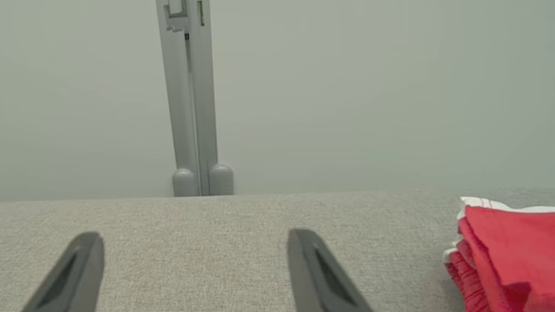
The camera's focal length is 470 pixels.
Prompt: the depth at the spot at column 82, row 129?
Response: I'd estimate 28 inches.

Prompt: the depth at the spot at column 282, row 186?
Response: I'd estimate 32 inches.

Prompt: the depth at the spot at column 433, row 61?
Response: I'd estimate 29 inches.

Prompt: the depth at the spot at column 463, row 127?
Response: I'd estimate 31 inches.

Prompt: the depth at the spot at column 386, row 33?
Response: I'd estimate 28 inches.

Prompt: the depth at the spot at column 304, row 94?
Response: I'd estimate 29 inches.

